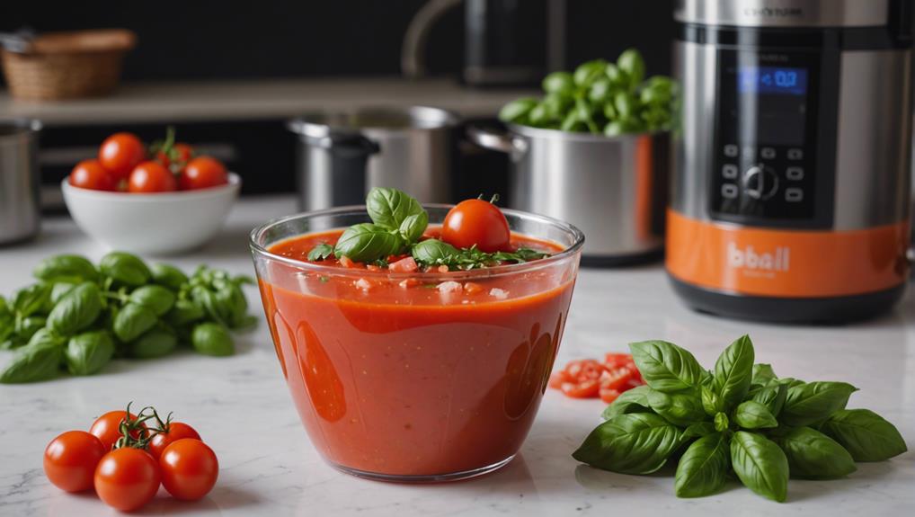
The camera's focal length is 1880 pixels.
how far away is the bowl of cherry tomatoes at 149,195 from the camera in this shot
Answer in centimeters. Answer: It's 131.2 cm away.
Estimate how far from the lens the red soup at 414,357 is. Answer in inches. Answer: About 35.8 in.
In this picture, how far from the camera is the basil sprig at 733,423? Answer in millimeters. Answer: Roughly 934 mm from the viewpoint.
